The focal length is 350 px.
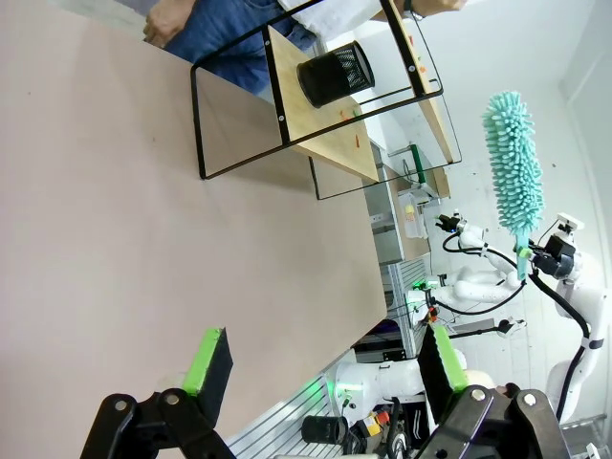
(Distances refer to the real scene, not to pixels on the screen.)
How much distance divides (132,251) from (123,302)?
6.3 cm

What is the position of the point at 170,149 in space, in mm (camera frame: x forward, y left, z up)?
(460, 193, 121)

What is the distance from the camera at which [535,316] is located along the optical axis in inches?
124.77

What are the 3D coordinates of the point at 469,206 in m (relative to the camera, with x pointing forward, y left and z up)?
(3.561, -1.826, 0.318)

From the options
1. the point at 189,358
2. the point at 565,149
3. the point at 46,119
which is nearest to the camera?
the point at 46,119

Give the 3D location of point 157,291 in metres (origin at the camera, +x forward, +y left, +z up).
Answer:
(0.396, 0.182, -0.069)

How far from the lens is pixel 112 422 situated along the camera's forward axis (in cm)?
7.7

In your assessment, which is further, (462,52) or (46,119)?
(462,52)

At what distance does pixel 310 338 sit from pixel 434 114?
1.599ft

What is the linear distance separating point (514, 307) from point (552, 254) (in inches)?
128.59

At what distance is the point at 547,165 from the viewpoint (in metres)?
3.071

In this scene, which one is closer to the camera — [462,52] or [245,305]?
[245,305]

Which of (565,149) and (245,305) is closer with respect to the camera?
(245,305)

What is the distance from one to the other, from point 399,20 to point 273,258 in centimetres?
44.8

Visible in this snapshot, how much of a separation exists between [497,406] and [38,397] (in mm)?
357

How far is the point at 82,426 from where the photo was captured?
25.9 cm

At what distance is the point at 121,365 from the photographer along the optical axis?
0.325m

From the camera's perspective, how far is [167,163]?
17.75 inches

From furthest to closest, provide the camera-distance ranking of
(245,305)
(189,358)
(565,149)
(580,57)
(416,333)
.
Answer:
(565,149)
(580,57)
(416,333)
(245,305)
(189,358)

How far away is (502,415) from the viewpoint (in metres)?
0.081

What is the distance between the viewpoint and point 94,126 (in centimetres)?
34.9

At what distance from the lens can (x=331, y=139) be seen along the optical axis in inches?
22.19

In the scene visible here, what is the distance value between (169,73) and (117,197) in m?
0.237
